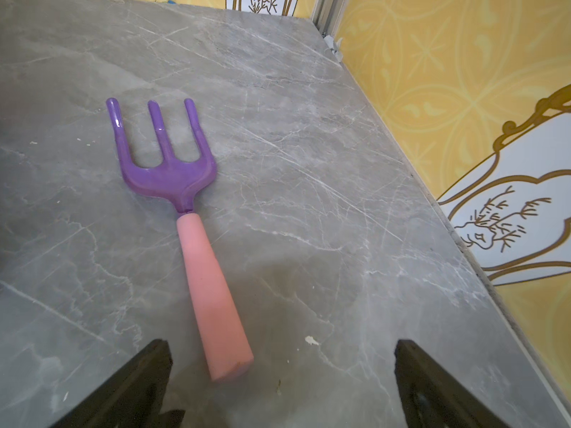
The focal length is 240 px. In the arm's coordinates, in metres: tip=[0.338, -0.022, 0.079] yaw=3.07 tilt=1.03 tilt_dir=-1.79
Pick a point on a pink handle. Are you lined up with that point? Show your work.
Pink handle: at (222, 333)
Going straight down, the gripper lands at: (253, 360)
Error right in the image ~ -0.021 m
Error up in the image ~ 0.012 m
Image right, in the arm's axes = (cos(yaw), sin(yaw)) = (cos(3.07), sin(3.07)) = (-0.997, 0.072)
Image up, in the arm's axes = (-sin(yaw), cos(yaw)) = (-0.072, -0.997)
Move = error right * image right + error up * image up = -0.021 * (-0.997, 0.072) + 0.012 * (-0.072, -0.997) = (0.020, -0.013) m
Target = tip + move = (0.338, -0.022) + (0.020, -0.013) = (0.358, -0.035) m
Length of the move = sqrt(0.020**2 + (-0.013)**2) = 0.024 m
Lined up (within 0.02 m)? 0.024 >= 0.02, so no
